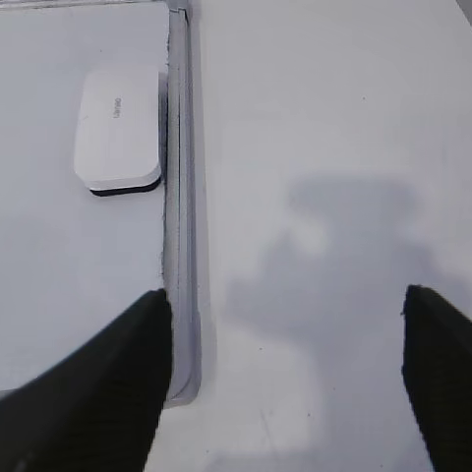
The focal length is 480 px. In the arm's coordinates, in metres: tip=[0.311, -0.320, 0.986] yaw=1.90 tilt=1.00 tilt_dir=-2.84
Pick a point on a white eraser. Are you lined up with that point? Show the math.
White eraser: pixel (117, 138)
Spot straight below the gripper: (272, 441)
Error right in the image ≈ -0.119 m
Error up in the image ≈ 0.214 m
Image right, in the arm's axes = (cos(yaw), sin(yaw)) = (cos(1.90), sin(1.90)) = (-0.323, 0.946)
Image up, in the arm's axes = (-sin(yaw), cos(yaw)) = (-0.946, -0.323)
Move = error right × image right + error up × image up = -0.119 × (-0.323, 0.946) + 0.214 × (-0.946, -0.323) = (-0.164, -0.182) m
New position = tip + move = (0.311, -0.320) + (-0.164, -0.182) = (0.147, -0.502) m
Distance to move = √((-0.164)² + (-0.182)²) = 0.245 m
Lined up (within 0.02 m)? 0.245 ≥ 0.02, so no
